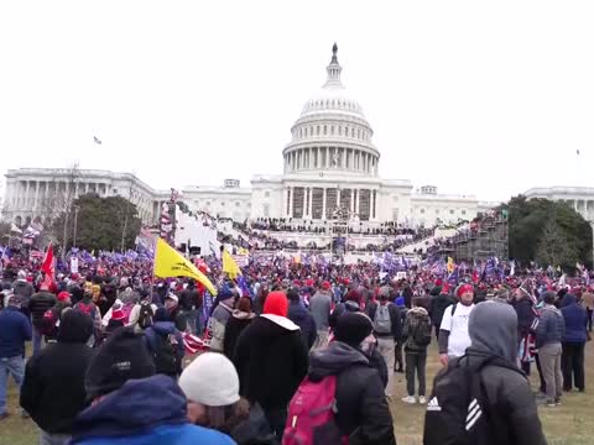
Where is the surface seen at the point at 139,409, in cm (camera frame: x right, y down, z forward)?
(-61, 72, 225)

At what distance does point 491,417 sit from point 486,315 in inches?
24.6

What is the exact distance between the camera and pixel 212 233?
44.8 metres

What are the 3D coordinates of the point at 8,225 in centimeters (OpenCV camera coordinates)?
(-3551, 39, 7269)

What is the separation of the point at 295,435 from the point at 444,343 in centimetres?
519

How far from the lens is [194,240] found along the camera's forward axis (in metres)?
42.6

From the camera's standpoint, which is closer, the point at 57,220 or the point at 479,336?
the point at 479,336

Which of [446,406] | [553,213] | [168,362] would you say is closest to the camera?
[446,406]

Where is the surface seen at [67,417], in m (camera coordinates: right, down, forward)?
(-2.10, 1.79, 5.38)

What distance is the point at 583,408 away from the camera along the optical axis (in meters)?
9.98

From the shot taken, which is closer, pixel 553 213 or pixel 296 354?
pixel 296 354

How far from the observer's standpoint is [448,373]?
11.2 feet

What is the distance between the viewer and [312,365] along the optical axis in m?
4.18

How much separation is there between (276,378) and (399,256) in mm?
49557

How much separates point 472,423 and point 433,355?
13226 millimetres

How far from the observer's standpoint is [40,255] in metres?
27.9

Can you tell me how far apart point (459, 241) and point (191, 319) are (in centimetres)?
4711

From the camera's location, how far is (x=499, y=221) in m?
48.0

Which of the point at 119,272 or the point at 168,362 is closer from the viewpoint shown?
the point at 168,362

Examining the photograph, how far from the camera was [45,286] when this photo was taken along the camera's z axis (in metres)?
12.2

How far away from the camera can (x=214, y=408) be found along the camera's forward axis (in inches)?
120

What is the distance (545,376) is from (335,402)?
755 cm

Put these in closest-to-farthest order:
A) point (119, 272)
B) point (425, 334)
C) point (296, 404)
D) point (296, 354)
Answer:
point (296, 404) → point (296, 354) → point (425, 334) → point (119, 272)
